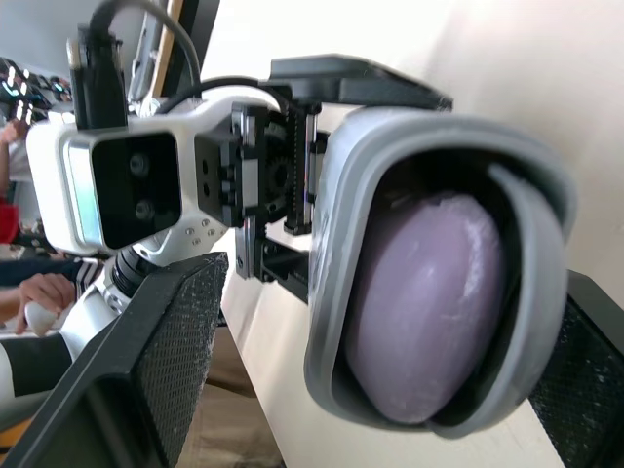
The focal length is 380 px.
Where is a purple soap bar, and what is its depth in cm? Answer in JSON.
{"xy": [429, 303], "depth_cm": 5.8}
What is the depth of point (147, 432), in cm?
6.1
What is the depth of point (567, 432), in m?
0.066
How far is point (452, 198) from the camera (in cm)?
6.3
